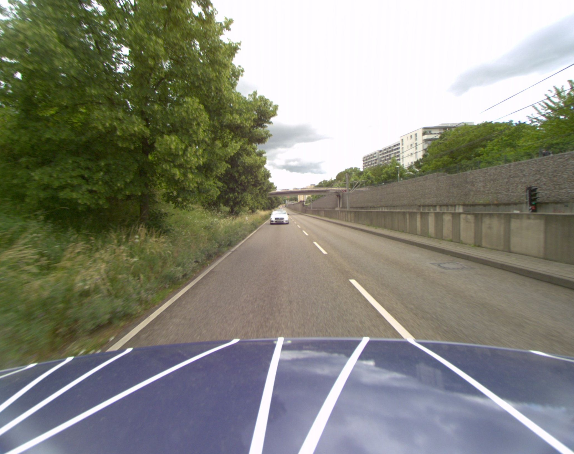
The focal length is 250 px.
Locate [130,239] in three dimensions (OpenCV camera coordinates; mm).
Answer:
(-4844, 370, 7692)

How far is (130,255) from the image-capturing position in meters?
6.20

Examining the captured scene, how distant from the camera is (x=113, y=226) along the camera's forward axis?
26.2ft

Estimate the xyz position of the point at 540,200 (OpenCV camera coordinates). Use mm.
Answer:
(15044, -1602, 15297)

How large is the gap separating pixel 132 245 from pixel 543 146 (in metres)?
35.1

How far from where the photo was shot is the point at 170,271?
584cm

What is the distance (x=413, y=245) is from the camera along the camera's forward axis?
9.69 metres

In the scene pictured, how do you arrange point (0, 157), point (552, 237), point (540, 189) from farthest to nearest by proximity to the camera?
1. point (540, 189)
2. point (0, 157)
3. point (552, 237)

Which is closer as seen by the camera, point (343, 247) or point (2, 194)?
point (2, 194)

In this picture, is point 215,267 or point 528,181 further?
point 528,181

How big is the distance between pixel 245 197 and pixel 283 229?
4.47 metres

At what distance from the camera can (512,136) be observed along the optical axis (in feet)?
110

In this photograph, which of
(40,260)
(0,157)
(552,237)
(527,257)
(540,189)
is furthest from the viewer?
(540,189)

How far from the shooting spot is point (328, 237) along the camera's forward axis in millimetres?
13933

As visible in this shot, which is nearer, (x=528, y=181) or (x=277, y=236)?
(x=277, y=236)

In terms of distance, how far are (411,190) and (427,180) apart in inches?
131

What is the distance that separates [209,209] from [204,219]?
5013 millimetres

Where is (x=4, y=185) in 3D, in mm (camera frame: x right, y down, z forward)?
(-7640, -1120, 6574)

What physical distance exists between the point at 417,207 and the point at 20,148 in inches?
1195

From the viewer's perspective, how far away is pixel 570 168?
1360cm

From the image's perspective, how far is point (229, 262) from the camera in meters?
8.19

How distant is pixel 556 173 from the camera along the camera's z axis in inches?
562

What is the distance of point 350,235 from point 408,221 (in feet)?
11.6
